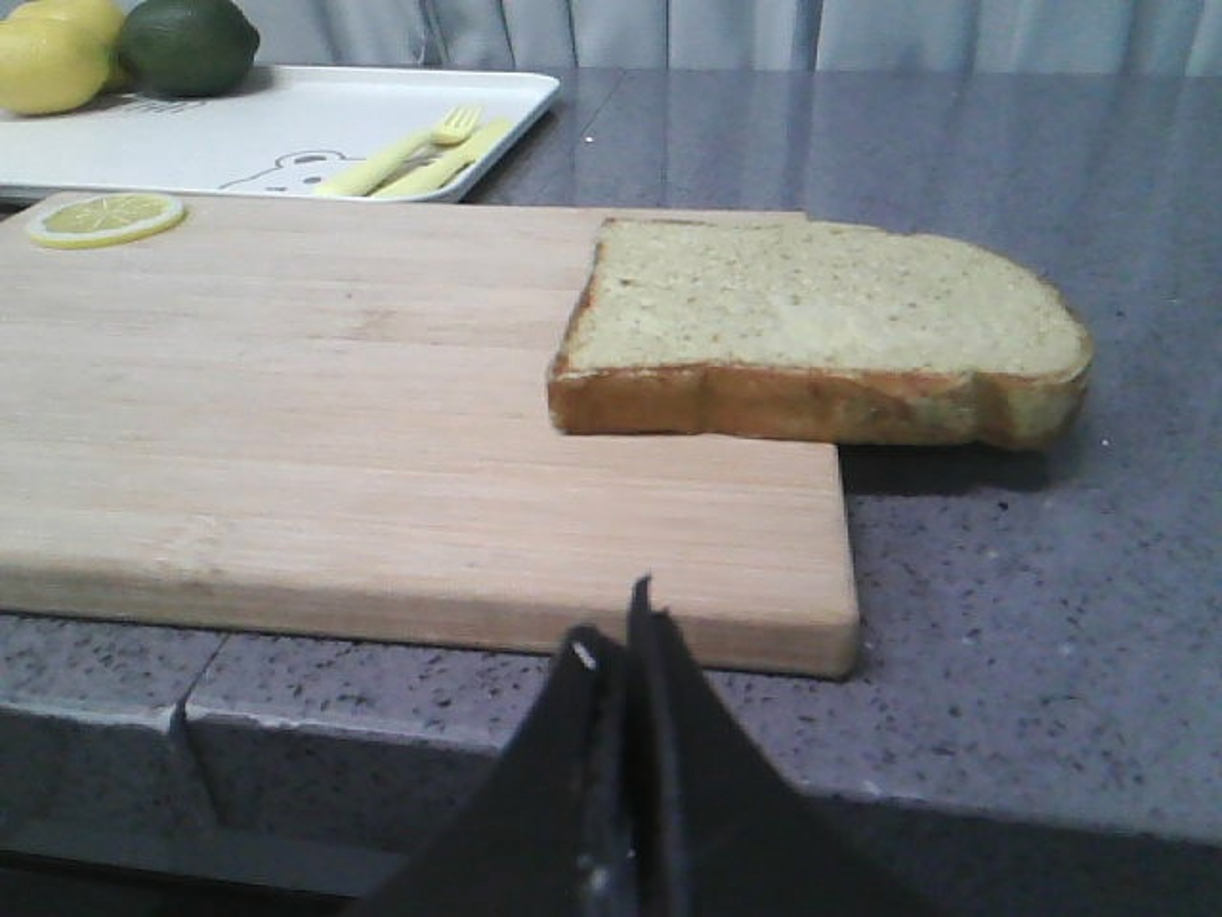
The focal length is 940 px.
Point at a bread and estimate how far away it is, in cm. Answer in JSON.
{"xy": [823, 325], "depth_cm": 26.0}
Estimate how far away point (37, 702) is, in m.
0.194
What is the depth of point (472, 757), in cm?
18.3
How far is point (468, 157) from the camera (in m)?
0.498
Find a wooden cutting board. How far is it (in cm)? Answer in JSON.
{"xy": [325, 421], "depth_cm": 25.2}
